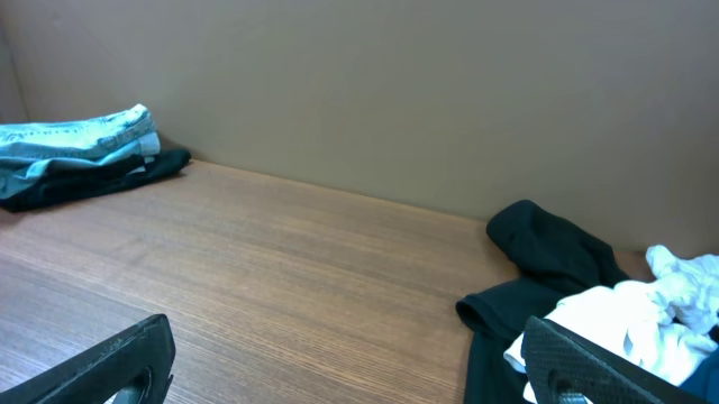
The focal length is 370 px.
Tell me which way, left or right, the TCP should go for the black garment seen at 551,258. -> right
Quick one: depth of the black garment seen at 551,258 in millimetres? -> roughly 439 millimeters
